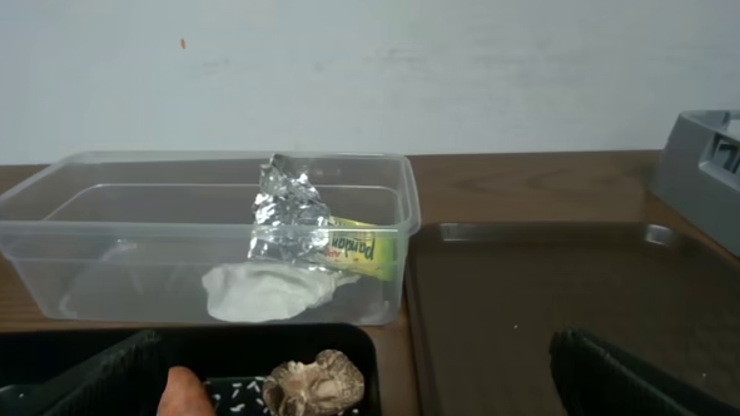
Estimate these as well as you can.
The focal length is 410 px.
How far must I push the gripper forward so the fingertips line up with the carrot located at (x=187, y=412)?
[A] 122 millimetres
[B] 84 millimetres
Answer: B
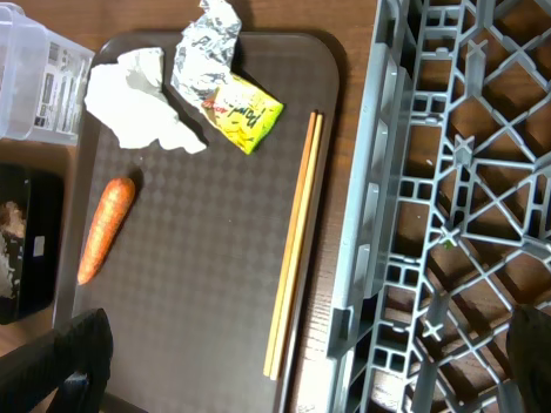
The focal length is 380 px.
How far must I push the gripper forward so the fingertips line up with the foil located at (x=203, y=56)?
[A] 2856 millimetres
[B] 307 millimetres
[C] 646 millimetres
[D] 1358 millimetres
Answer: B
